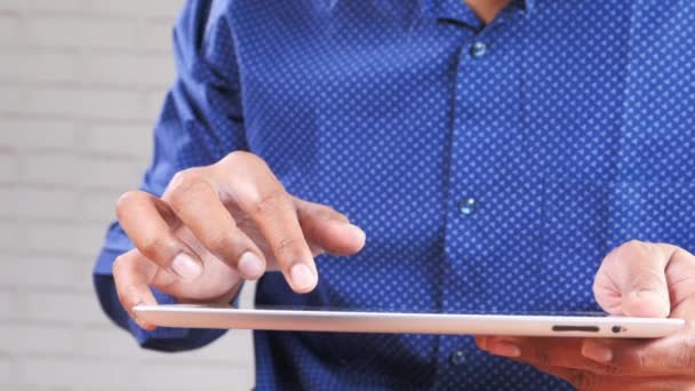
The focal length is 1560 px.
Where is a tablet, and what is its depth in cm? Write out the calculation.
Position in the image: (408, 322)
Edge pixels: (134, 309), (678, 327)
Span in pixels = sqrt((678 - 134)**2 + (327 - 309)**2) = 544 px
Real span ~ 23.8 cm
Depth = focal length * real span / span in pixels = 1560 * 23.8 / 544 = 68.2 cm
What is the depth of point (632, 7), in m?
0.887
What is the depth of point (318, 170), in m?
0.952
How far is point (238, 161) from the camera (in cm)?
80.6
